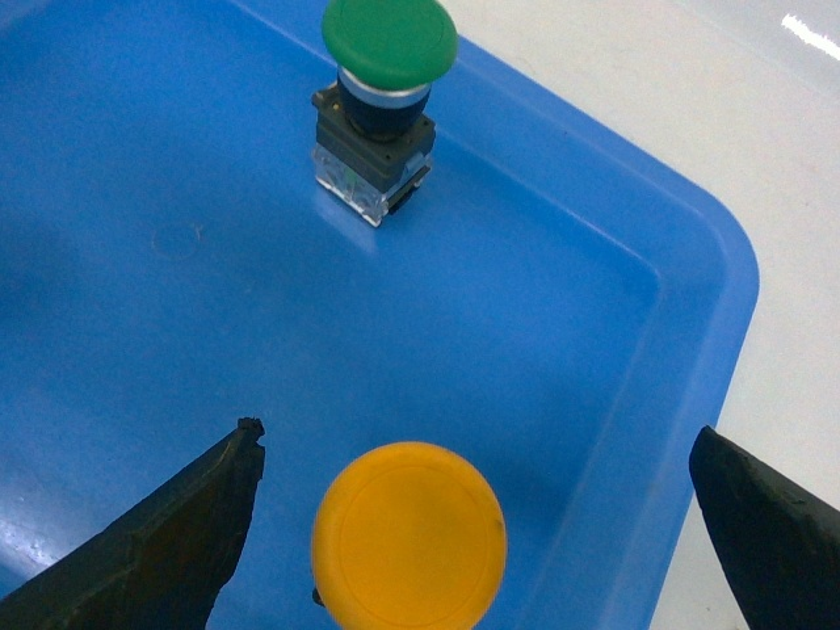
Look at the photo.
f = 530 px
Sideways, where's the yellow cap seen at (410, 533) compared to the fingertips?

left: 1.2 centimetres

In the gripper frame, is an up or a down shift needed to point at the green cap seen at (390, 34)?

up

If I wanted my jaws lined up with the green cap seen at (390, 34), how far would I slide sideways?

left: 2.1 centimetres

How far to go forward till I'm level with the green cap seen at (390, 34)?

~8.7 centimetres

